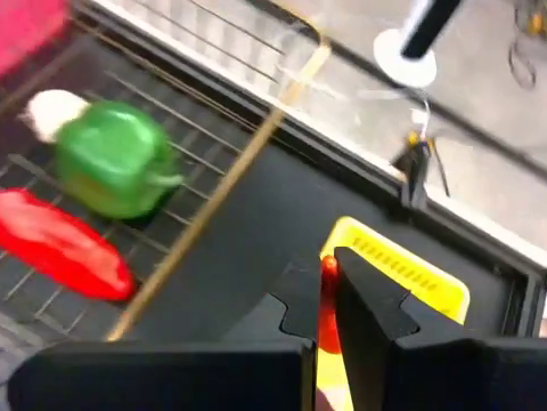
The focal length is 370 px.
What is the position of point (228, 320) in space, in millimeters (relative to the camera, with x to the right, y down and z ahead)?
(-35, 90, 296)

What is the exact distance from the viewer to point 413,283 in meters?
0.29

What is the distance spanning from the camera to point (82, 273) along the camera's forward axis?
0.873 feet

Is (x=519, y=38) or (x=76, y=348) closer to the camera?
(x=76, y=348)

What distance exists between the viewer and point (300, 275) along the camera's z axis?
0.277 feet

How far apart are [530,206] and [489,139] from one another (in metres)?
0.32

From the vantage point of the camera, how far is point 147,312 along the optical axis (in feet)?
0.95

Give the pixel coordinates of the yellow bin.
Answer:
(401, 274)

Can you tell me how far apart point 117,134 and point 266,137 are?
144 millimetres

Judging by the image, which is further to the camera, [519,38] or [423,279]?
[519,38]

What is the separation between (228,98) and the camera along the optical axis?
363mm

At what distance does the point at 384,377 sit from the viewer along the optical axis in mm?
62

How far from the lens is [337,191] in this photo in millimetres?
357

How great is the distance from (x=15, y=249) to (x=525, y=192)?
171.1 centimetres

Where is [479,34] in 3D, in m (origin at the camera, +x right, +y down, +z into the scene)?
(1.060, -0.878, 1.828)

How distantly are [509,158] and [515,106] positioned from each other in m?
0.32

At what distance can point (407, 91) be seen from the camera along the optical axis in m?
1.56

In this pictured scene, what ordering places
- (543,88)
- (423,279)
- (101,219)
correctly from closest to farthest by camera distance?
(423,279), (101,219), (543,88)

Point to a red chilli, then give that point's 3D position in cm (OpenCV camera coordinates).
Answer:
[329, 308], at (1.5, 2.8, 9.9)
